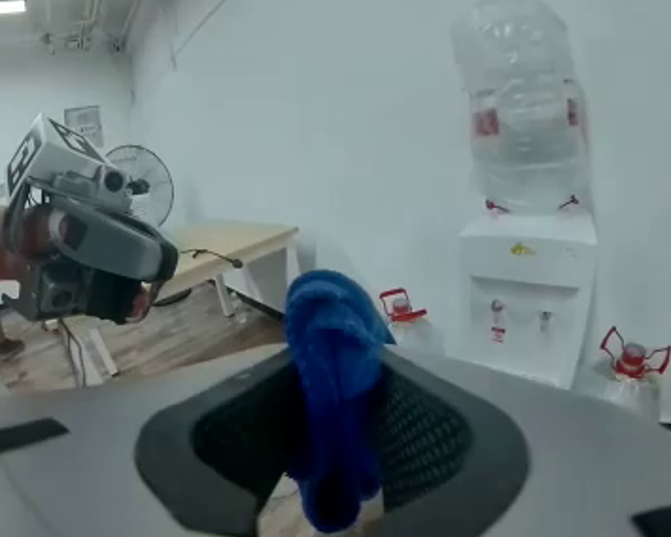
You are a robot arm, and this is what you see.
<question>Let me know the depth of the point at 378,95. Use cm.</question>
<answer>Approx. 90.7 cm.</answer>
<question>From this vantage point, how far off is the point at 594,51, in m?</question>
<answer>Approx. 0.444 m.</answer>
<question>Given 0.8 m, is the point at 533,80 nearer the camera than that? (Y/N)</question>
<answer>Y.</answer>
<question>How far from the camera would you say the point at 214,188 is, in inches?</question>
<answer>Approx. 76.7 in.</answer>
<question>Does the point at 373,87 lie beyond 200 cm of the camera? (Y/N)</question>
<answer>N.</answer>
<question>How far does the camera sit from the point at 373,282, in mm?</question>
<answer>Approx. 1276 mm.</answer>
